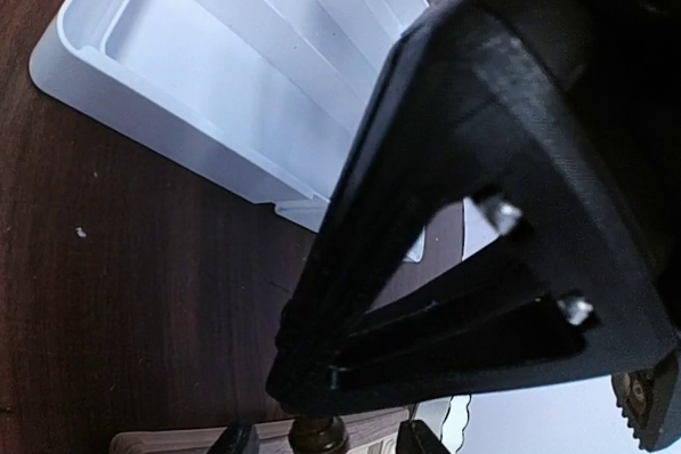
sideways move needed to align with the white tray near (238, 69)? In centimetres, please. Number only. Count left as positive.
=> 4.7
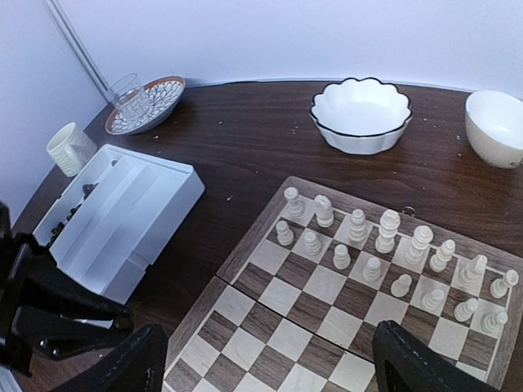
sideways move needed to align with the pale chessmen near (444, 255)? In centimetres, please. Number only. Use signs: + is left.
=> -14.4
